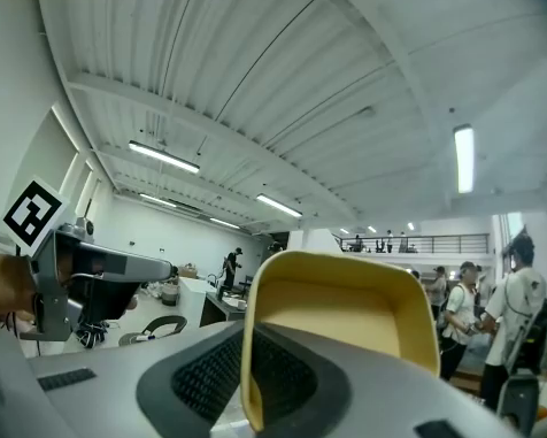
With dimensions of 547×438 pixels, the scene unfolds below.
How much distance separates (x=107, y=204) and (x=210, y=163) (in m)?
4.16

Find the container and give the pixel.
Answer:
[345, 322]

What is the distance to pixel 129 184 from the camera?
3.94m

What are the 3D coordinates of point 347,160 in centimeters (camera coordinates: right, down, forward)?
(104.3, -82.9, 236.8)

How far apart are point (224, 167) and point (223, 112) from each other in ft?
4.41

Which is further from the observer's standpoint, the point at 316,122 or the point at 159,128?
the point at 159,128

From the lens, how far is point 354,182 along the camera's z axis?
2830 millimetres

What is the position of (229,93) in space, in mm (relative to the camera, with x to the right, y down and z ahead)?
(-425, -1336, 1617)

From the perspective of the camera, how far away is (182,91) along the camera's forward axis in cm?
157.2

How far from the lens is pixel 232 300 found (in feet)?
6.35

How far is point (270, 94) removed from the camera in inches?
62.99

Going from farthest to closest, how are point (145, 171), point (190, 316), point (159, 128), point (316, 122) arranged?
1. point (145, 171)
2. point (190, 316)
3. point (159, 128)
4. point (316, 122)

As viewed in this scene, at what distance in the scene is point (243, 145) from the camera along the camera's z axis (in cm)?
221.5

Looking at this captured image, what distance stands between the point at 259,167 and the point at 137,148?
1.98 meters

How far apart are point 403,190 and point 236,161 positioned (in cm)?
285.7

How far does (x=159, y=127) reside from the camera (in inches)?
84.60

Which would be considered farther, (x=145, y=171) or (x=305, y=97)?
(x=145, y=171)

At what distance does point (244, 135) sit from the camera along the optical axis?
222.2 cm
